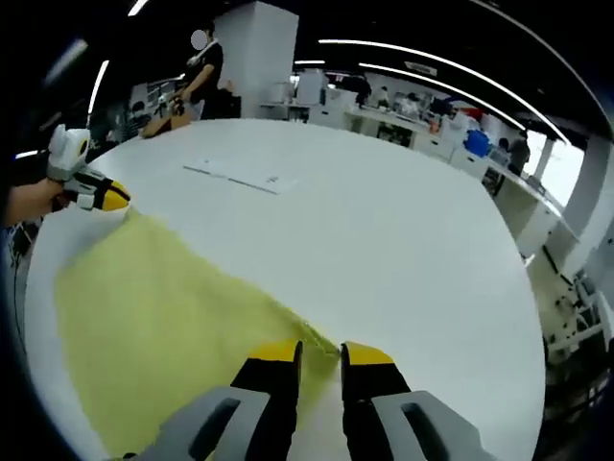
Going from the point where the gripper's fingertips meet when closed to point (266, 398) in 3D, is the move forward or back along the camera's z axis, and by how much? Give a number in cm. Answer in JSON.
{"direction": "back", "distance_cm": 7.2}

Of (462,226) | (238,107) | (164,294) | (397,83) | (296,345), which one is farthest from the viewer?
(397,83)

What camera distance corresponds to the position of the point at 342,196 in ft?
0.992

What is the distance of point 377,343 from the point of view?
139 mm

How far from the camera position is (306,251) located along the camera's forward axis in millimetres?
209

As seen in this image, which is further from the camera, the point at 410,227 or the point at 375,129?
the point at 375,129

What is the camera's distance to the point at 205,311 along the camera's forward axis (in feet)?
0.456

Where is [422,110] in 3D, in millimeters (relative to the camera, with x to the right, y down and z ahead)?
(2553, -3263, 3643)

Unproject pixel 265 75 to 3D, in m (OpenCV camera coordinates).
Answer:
(-0.698, -2.289, 1.956)

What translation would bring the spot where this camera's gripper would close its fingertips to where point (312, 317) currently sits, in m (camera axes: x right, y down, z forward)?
(-0.015, 0.001, 0.026)

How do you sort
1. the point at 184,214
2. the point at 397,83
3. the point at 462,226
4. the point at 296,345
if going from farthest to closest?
the point at 397,83, the point at 462,226, the point at 184,214, the point at 296,345

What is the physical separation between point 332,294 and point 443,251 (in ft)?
0.541

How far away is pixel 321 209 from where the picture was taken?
268 millimetres

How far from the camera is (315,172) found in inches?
14.27

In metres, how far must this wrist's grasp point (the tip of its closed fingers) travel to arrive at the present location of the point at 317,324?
0.025

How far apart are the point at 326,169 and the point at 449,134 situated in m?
1.841

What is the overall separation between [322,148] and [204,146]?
1.160 ft

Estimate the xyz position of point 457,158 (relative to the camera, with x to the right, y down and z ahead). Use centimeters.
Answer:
(136.6, -84.6, 151.0)

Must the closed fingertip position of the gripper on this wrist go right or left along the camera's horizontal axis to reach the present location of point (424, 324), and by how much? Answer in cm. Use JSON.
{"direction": "right", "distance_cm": 8.3}

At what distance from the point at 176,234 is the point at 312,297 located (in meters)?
0.185

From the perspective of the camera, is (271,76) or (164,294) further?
(271,76)

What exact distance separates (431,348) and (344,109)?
231.6 cm

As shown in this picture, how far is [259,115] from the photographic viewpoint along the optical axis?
225.0cm

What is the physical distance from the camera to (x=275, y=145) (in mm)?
486

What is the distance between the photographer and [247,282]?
17.0 cm

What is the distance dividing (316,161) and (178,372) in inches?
16.46

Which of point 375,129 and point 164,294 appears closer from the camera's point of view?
point 164,294
